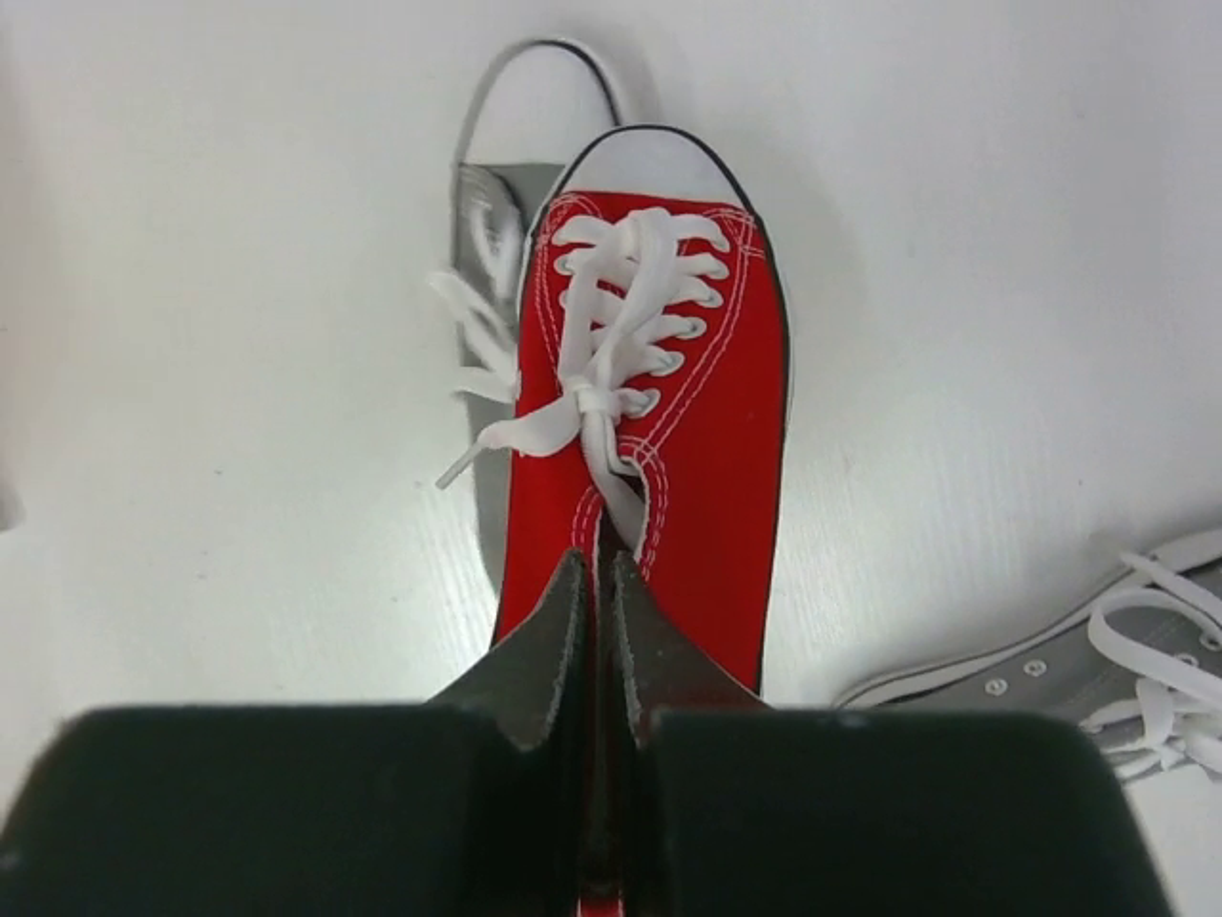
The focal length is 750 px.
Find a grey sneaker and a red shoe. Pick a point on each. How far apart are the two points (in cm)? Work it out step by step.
Grey sneaker: at (1127, 667), depth ≈ 27.7 cm
Red shoe: at (655, 335), depth ≈ 19.7 cm
Gap in the image plane ≈ 21.4 cm
Depth gap = 27.7 − 19.7 = 8.0 cm
Total distance = √(gap in the image plane² + depth gap²) = √(21.4² + 8.0²) = 22.8 cm
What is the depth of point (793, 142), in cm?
33.4
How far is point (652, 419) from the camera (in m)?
0.185
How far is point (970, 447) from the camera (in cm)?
34.1
